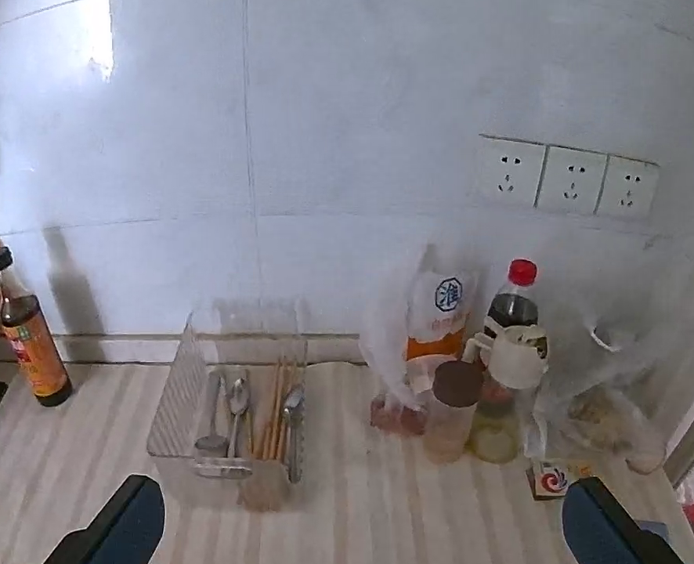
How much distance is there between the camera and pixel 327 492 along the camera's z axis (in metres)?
0.502

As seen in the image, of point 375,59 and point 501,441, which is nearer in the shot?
point 375,59

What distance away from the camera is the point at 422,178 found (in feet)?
1.807

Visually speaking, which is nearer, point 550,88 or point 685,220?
point 550,88

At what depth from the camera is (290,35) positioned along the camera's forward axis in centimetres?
46.0

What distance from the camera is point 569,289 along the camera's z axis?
63.2 centimetres

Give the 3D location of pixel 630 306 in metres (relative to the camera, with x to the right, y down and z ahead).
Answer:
(0.434, 0.027, 0.650)

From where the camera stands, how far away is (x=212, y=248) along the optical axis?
0.596 metres

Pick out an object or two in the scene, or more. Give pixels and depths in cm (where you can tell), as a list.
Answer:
- small box [554,479]: 50.2 cm
- dark sauce bottle [30,349]: 53.6 cm
- table [411,560]: 43.0 cm
- clear utensil tray [176,403]

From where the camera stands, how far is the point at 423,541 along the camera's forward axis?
449mm

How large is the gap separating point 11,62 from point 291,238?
1.425 feet

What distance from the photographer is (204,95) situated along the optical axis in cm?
49.1

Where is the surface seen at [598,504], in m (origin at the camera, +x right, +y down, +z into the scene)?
(0.054, 0.046, 0.086)

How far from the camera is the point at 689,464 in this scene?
555 millimetres

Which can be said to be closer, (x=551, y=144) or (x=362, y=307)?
(x=551, y=144)

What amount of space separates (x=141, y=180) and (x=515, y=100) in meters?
0.444

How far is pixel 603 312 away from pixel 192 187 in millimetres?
597

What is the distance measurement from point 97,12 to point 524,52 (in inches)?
18.49
